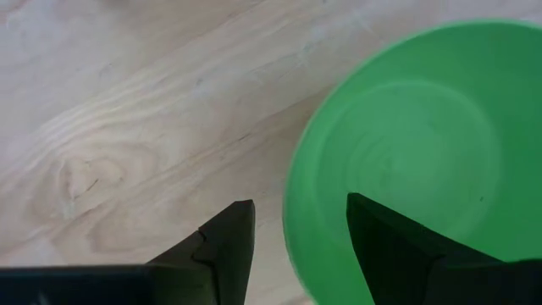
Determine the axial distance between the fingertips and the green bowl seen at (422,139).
approximately 1.2 inches
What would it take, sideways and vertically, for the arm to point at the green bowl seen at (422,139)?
right by 2.4 inches, up by 0.7 inches
